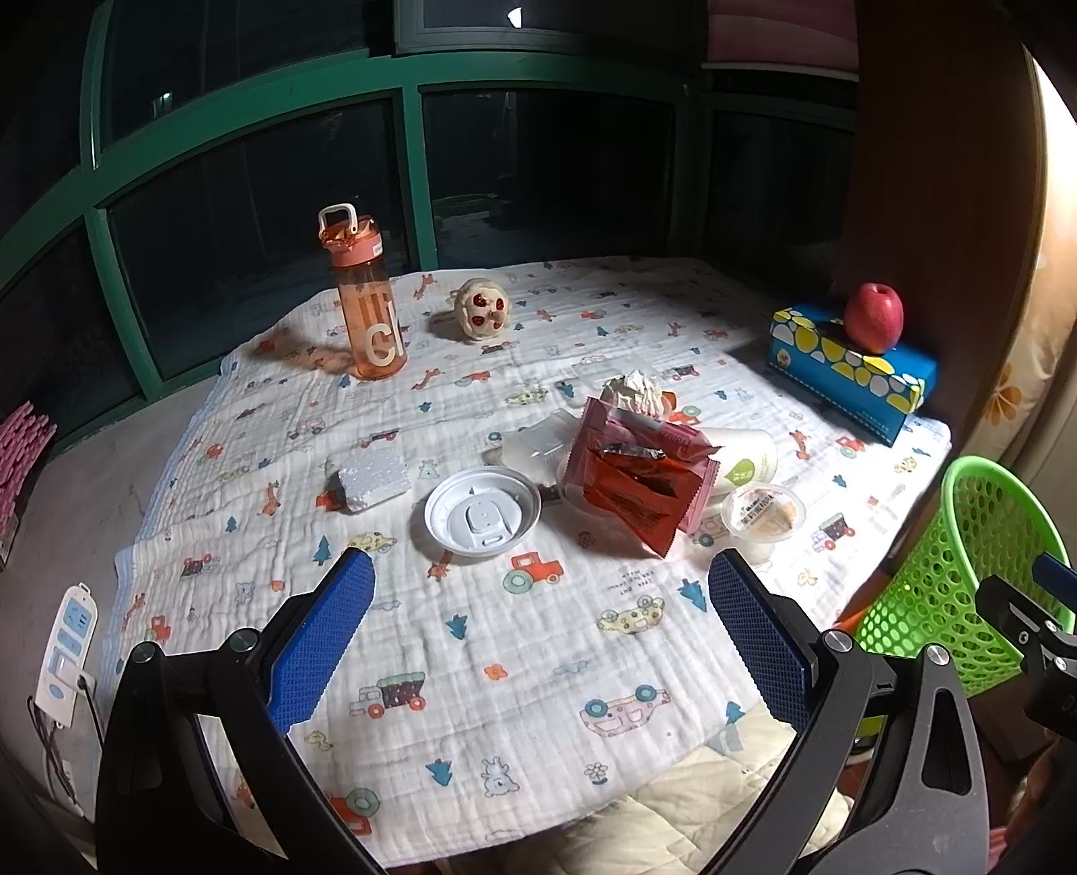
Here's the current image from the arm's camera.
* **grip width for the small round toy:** 78 mm.
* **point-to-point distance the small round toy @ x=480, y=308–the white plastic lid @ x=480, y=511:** 321 mm.
